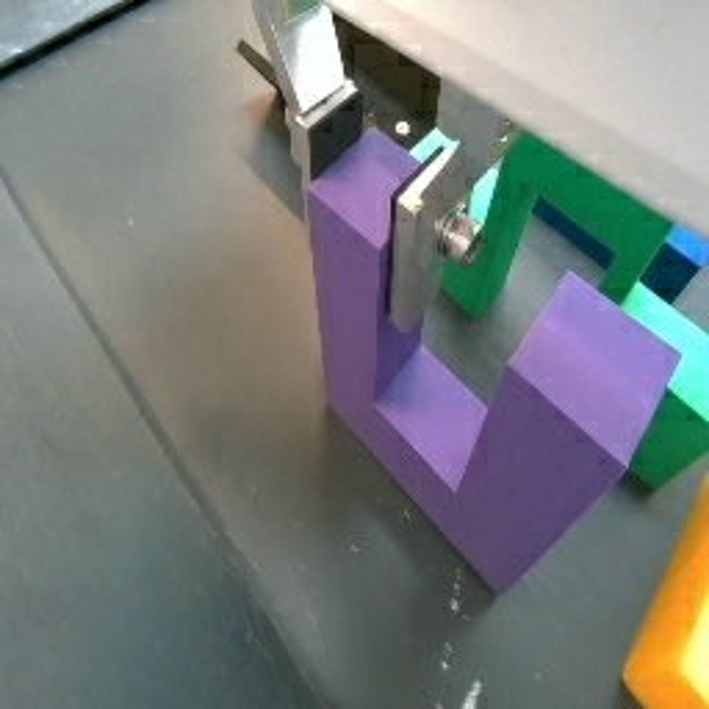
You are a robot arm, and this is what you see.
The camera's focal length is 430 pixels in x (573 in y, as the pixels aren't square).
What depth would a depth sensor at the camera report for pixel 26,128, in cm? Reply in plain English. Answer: I'd say 29.8 cm.
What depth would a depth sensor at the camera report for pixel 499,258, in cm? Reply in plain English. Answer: I'd say 21.0 cm.
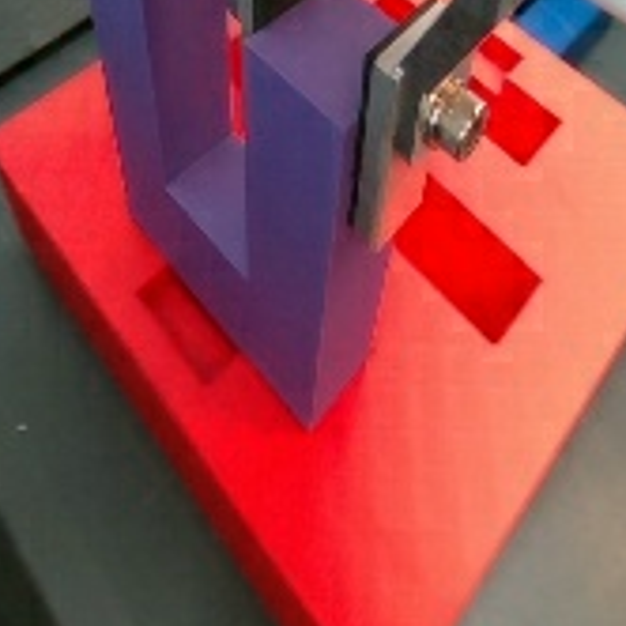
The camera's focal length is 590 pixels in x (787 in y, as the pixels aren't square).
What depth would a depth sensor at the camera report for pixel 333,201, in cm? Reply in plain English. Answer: I'd say 13.3 cm.
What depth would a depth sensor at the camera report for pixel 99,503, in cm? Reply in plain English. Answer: I'd say 23.6 cm.
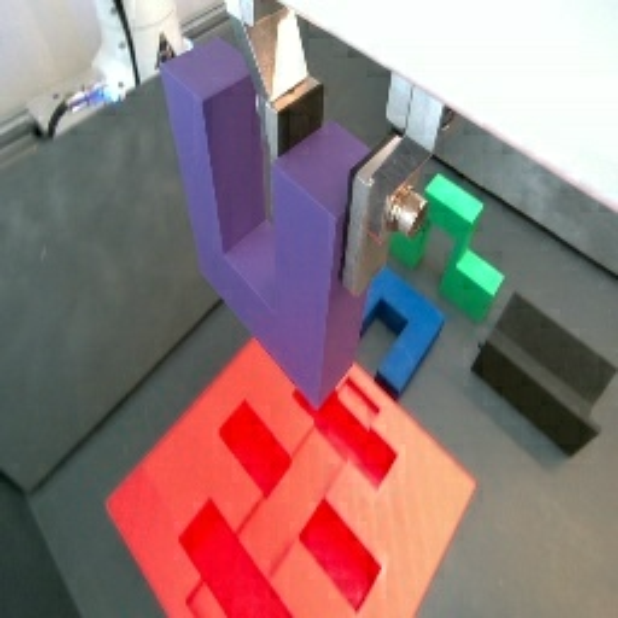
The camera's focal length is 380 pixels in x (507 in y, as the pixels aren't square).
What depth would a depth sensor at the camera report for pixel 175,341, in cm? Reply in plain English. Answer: I'd say 45.0 cm.
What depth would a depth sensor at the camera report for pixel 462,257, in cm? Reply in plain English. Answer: I'd say 46.1 cm.
